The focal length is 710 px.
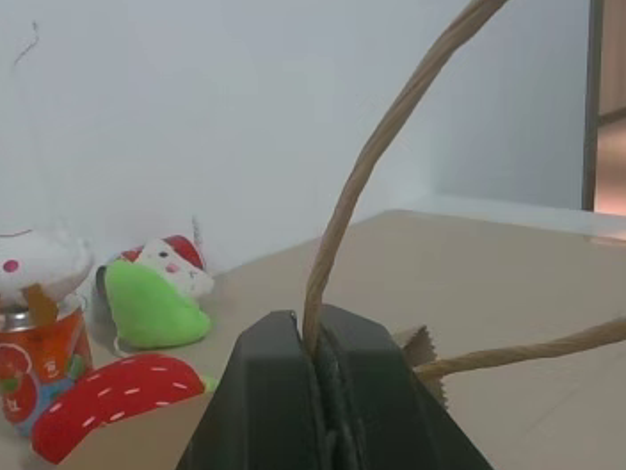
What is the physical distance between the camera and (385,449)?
63 mm

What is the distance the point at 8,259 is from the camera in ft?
1.299

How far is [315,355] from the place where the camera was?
0.258 feet

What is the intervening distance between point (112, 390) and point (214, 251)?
1.040ft

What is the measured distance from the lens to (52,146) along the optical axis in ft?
1.829

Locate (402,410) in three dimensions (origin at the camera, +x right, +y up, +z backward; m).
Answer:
(0.009, -0.017, -0.068)

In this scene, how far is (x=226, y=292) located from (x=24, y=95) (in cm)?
24.1

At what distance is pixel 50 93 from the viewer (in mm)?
555

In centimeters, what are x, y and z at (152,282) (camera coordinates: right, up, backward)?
(-12.2, -3.6, -51.9)

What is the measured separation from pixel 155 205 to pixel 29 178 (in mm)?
120

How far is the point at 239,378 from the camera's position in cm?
7.3

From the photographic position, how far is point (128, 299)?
514 millimetres

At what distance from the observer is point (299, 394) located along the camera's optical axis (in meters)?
0.070

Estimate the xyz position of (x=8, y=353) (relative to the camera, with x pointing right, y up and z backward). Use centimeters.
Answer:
(-18.1, -7.0, -39.6)

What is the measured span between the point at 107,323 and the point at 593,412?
1.155ft

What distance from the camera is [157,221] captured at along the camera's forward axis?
63.2 cm
